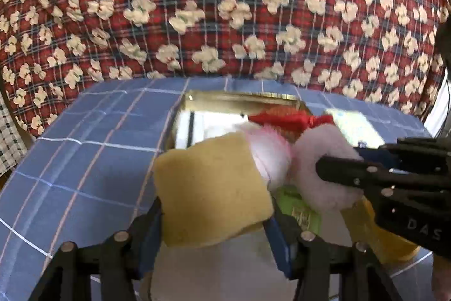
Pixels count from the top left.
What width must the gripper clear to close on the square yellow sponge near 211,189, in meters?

About 0.056 meters, judging by the image.

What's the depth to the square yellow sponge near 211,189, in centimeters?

I'd estimate 9.9 centimeters.

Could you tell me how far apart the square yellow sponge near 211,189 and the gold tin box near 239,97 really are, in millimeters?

roughly 231 millimeters

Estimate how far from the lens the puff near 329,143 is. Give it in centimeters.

Roughly 12.6 centimeters from the viewpoint.

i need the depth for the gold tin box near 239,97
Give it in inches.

The depth is 11.9 inches.

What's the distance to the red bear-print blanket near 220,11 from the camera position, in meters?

Around 0.331 meters.

